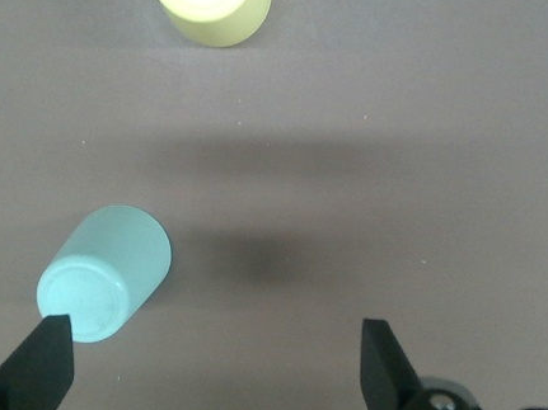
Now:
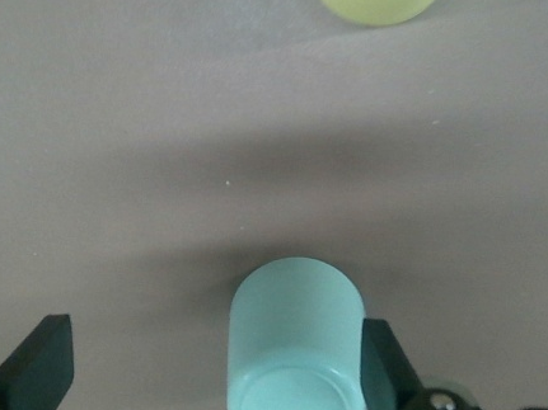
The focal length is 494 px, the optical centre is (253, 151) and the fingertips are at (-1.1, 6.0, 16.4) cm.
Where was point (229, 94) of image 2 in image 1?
[93, 76]
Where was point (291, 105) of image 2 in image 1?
[137, 93]
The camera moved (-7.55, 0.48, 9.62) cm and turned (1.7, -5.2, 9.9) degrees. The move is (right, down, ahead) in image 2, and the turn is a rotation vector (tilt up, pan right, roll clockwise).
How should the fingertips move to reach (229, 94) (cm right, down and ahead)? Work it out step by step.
Match in image 1: (93, 76)
Lens distortion: small
Without the rotation = (93, 76) rotated by (-1.7, 5.2, -9.9) degrees = (133, 117)
Disparity in x = 133 − 229 = -96 px
Pixels from centre = 133 − 253 = -120 px
Depth = (focal length × move right − pixels from centre × move ahead) ÷ disparity = (494 × (-7.55) − (-120) × 9.62) ÷ (-96) = (-3729.7 − (-1154.4)) ÷ (-96) = -2575.3 ÷ (-96) = 26.8 cm
Right of the camera = (x − centre x) × depth ÷ focal length = (229 − 253) × 26.8 ÷ 494 = -1.3 cm
Down from the camera = (y − centre y) × depth ÷ focal length = (94 − 151) × 26.8 ÷ 494 = -3.1 cm
From the fingertips = (right, down, depth) − fingertips = (-1.3, -3.1, 26.8) − (-1.1, 6.0, 16.4) = (-0.2, -9.1, 10.4) cm
Between the fingers? no
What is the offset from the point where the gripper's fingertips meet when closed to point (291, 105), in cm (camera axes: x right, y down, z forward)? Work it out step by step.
Match in image 1: (137, 93)
Lens distortion: small
Without the rotation = (137, 93) rotated by (-1.7, 5.2, -9.9) degrees = (177, 125)
Disparity in x = 177 − 291 = -114 px
Pixels from centre = 177 − 253 = -76 px
Depth = (focal length × move right − pixels from centre × move ahead) ÷ disparity = (494 × (-7.55) − (-76) × 9.62) ÷ (-114) = (-3729.7 − (-731.12)) ÷ (-114) = -2998.58 ÷ (-114) = 26.3 cm
Right of the camera = (x − centre x) × depth ÷ focal length = (291 − 253) × 26.3 ÷ 494 = 2.0 cm
Down from the camera = (y − centre y) × depth ÷ focal length = (105 − 151) × 26.3 ÷ 494 = -2.4 cm
From the fingertips = (right, down, depth) − fingertips = (2.0, -2.4, 26.3) − (-1.1, 6.0, 16.4) = (3.1, -8.4, 9.9) cm
Between the fingers? no
